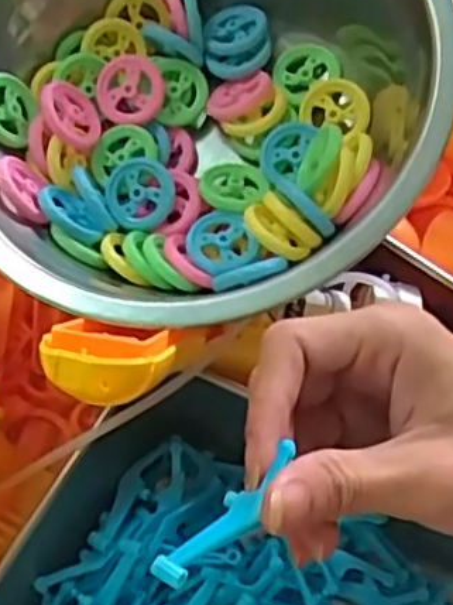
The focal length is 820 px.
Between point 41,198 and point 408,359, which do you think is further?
point 41,198

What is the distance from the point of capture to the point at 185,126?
35.8 cm

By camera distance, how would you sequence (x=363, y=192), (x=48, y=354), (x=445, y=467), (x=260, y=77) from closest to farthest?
(x=445, y=467), (x=48, y=354), (x=363, y=192), (x=260, y=77)

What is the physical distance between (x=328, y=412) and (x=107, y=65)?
18.1 centimetres

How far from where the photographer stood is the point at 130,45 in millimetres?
366

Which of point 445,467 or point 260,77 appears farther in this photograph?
point 260,77

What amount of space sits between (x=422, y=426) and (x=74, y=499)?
0.152m

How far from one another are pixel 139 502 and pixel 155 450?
2.2 cm

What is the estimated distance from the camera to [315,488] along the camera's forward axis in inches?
8.97

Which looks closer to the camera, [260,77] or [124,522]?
[124,522]

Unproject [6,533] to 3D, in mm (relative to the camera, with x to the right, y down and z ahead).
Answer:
(-87, 91, 324)

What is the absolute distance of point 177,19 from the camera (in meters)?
0.356

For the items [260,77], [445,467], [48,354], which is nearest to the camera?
[445,467]

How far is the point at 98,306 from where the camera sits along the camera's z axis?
284 mm

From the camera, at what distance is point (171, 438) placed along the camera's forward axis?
1.107ft

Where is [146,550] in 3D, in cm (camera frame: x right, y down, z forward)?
(-3.0, 9.2, 30.4)

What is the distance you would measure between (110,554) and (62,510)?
1.26 inches

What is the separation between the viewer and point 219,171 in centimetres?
34.9

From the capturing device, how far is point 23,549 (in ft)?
1.030

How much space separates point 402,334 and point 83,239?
0.454 ft

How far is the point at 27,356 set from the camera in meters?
0.352

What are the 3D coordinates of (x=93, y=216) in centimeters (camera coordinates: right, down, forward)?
(-5.4, -3.5, 33.6)

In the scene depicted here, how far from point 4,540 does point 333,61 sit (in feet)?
0.789
